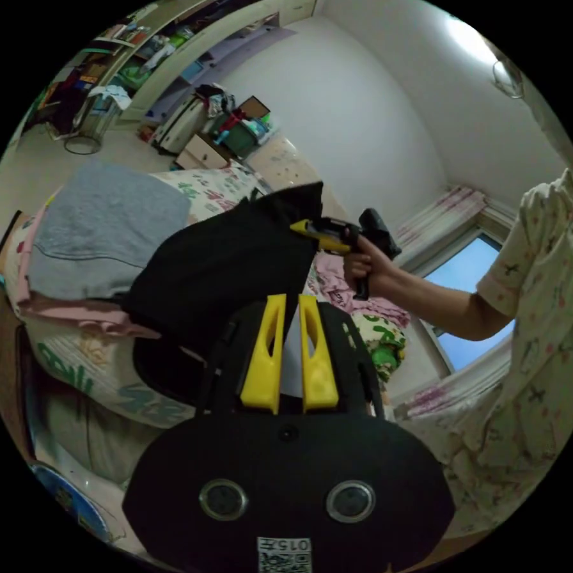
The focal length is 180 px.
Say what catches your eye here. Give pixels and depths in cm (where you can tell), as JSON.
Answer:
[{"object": "window", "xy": [469, 286]}, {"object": "black t-shirt", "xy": [229, 273]}, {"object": "short patterned sleeve", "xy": [533, 254]}, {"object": "pale curtain", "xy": [444, 215], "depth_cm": 163.0}, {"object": "printed bedspread", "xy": [86, 362]}]

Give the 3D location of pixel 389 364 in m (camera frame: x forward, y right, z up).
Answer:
(1.106, 0.749, -0.572)

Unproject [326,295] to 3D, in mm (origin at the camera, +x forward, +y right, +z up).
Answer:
(1187, 269, -62)

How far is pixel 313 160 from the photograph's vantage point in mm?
1889

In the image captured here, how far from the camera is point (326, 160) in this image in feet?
6.15

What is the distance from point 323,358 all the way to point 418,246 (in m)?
2.30

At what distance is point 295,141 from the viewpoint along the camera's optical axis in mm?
1762

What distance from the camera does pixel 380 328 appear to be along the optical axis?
1.03 metres

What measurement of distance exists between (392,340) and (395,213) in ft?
6.54

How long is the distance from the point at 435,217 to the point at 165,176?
270.8cm

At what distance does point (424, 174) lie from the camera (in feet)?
5.77

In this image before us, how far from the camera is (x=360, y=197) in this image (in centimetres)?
211.3

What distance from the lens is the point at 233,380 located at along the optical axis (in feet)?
0.22

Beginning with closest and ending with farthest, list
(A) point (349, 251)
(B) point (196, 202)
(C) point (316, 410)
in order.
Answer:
(C) point (316, 410) → (A) point (349, 251) → (B) point (196, 202)

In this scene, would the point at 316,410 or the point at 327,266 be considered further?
the point at 327,266

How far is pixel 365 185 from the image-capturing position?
2.01m

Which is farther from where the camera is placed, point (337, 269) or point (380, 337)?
point (337, 269)

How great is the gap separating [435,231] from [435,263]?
0.39 metres
